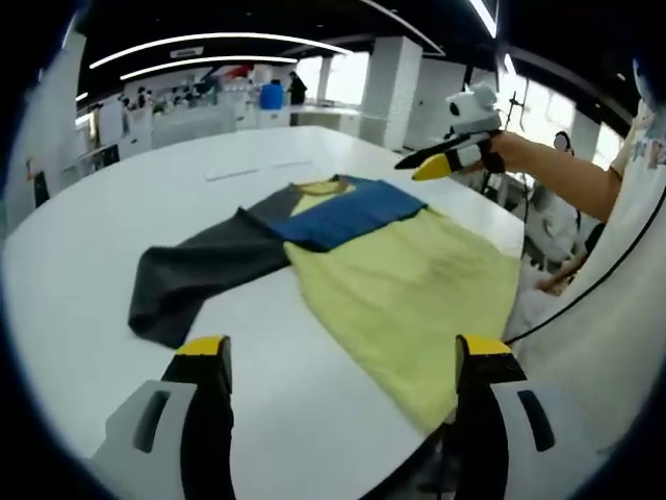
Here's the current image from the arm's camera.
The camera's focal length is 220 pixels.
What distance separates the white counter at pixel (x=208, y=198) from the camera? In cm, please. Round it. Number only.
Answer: 36
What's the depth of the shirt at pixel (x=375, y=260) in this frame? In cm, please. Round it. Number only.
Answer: 29
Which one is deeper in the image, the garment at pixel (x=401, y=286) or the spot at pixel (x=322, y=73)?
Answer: spot at pixel (x=322, y=73)
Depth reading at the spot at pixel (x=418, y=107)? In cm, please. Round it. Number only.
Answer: 403
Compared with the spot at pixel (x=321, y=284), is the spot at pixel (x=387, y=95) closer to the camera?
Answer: nope
